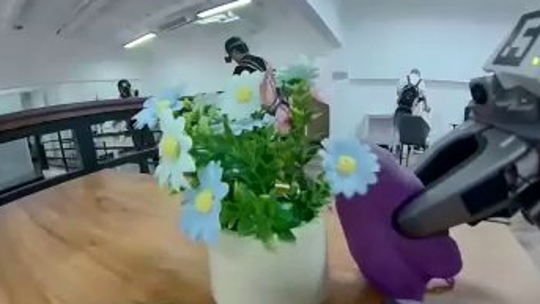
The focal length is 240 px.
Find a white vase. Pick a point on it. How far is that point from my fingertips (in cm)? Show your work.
Where the fingertips would meet: at (291, 295), depth ≈ 11.0 cm
White vase: at (260, 284), depth ≈ 15.3 cm
Ahead = object depth − fingertip depth = 15.3 − 11.0 = 4.3 cm
Right of the fingertips ≈ -1.8 cm
Down from the fingertips ≈ 1.3 cm
Distance = √(ahead² + right² + down²) = √(4.3² + (-1.8)² + 1.3²) = 4.8 cm
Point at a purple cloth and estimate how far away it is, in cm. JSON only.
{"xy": [397, 265], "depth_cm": 16.4}
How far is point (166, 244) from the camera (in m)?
0.27
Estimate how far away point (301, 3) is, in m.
2.32
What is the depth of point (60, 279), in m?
0.20
